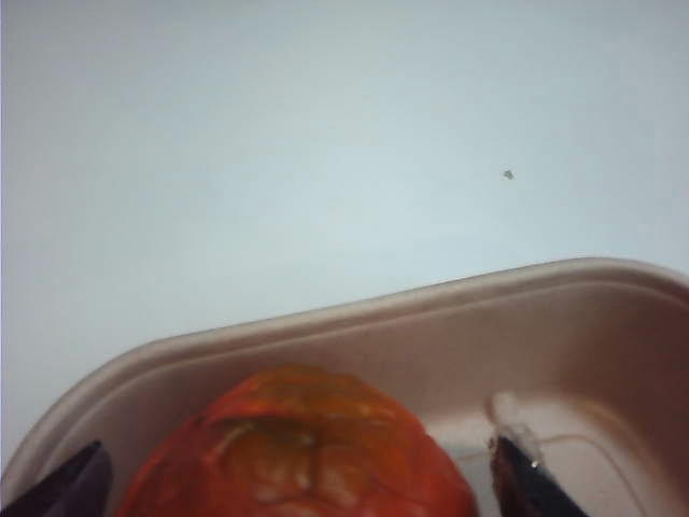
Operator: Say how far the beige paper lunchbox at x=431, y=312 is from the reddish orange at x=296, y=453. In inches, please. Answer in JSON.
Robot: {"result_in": 2.8}
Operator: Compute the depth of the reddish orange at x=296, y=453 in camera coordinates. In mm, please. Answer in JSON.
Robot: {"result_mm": 77}
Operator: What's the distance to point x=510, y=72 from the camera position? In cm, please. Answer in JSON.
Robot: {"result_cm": 27.8}
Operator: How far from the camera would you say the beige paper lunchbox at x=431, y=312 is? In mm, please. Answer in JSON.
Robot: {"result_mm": 138}
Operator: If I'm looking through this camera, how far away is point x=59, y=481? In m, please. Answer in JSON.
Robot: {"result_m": 0.081}
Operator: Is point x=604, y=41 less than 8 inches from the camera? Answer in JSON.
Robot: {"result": false}
